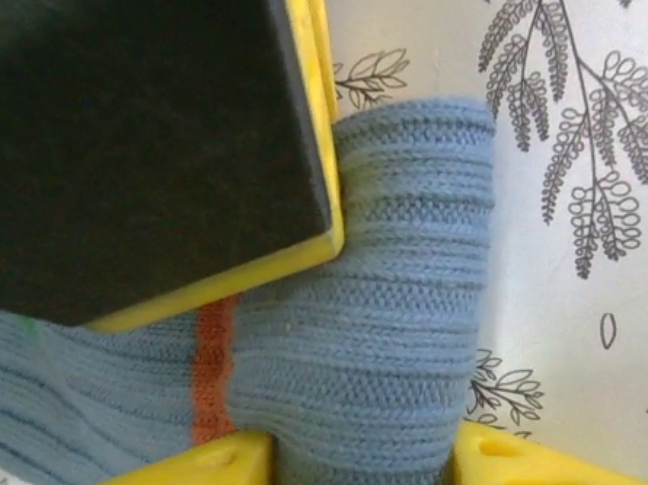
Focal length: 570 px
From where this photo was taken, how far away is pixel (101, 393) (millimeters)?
Roughly 115 mm

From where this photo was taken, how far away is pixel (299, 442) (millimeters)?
Roughly 80 mm

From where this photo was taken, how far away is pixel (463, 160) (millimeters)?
Roughly 80 mm

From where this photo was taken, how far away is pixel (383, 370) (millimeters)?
Roughly 76 mm

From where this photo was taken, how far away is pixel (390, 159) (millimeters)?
Roughly 79 mm

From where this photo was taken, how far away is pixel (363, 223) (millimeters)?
Roughly 79 mm

